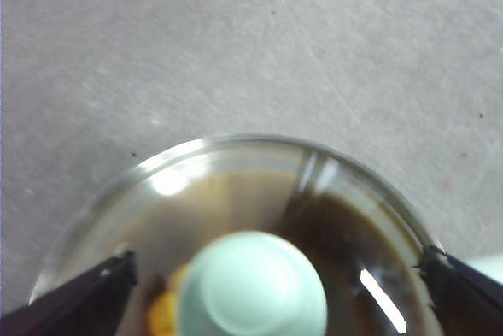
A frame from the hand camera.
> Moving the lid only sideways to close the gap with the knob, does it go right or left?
left
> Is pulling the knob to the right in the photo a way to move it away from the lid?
no
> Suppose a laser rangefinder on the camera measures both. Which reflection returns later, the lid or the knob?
the lid
